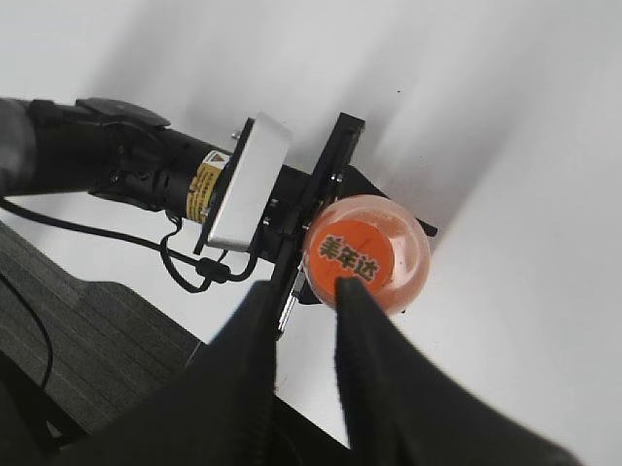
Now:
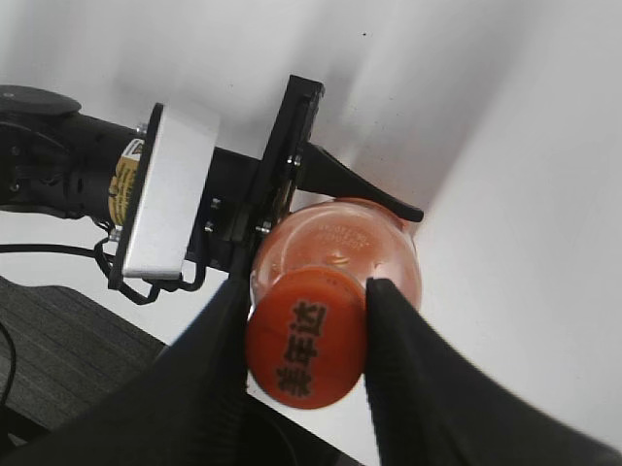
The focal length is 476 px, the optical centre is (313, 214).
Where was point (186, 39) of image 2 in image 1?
[251, 81]
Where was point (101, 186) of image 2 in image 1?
[182, 185]
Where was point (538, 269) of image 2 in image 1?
[534, 297]
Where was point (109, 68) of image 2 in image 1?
[184, 99]
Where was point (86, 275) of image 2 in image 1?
[138, 270]
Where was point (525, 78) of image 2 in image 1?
[530, 135]
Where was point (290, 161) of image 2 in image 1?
[333, 178]
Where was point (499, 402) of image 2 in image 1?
on the gripper
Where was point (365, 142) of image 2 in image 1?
[392, 176]
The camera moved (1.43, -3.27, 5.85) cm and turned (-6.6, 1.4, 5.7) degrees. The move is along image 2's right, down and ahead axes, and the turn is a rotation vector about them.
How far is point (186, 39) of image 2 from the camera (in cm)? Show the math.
In image 1: (251, 81)
Lens distortion: small
With the camera's turn undone = (251, 81) rotated by (6.6, -1.4, -5.7) degrees = (220, 27)
Parallax in x = 220 - 186 = 34 px
Pixels from centre = 220 - 313 = -93 px
Depth = (focal length × move right - pixels from centre × move ahead) / parallax = (476 × 1.43 - (-93) × 5.85) / 34 = (680.68 - (-544.05)) / 34 = 1224.73 / 34 = 36.0 cm
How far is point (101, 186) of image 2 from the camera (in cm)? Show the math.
In image 1: (182, 185)
Lens distortion: small
With the camera's turn undone = (182, 185) rotated by (6.6, -1.4, -5.7) degrees = (163, 143)
Parallax in x = 163 - 101 = 62 px
Pixels from centre = 163 - 313 = -150 px
Depth = (focal length × move right - pixels from centre × move ahead) / parallax = (476 × 1.43 - (-150) × 5.85) / 62 = (680.68 - (-877.5)) / 62 = 1558.18 / 62 = 25.1 cm
